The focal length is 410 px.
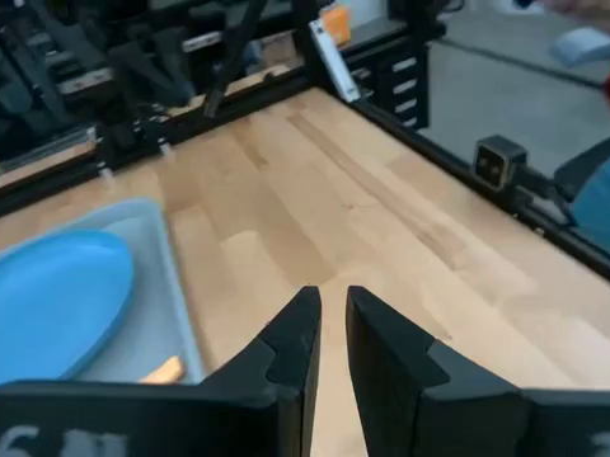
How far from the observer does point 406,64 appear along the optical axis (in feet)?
2.830

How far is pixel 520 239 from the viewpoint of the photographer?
1.353 ft

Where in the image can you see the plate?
(10, 316)

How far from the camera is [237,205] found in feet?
1.835

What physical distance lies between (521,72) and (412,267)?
2.380m

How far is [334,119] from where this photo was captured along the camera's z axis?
69.0cm

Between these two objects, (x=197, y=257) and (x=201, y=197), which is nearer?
(x=197, y=257)

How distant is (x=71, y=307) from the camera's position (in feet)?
1.513

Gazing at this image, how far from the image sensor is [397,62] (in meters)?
0.851

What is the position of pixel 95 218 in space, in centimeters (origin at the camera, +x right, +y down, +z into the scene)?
(-30.0, -1.4, 57.9)

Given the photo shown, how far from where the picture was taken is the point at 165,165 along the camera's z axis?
27.21 inches

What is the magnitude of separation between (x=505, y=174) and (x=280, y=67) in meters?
0.590

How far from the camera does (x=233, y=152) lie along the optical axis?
67.7 cm

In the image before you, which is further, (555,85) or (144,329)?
(555,85)

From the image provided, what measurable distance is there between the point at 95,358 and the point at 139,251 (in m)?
0.155

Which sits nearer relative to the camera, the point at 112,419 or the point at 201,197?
the point at 112,419

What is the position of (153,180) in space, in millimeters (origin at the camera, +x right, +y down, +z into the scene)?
(-247, -77, 661)

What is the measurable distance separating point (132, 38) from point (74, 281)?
11.46 inches
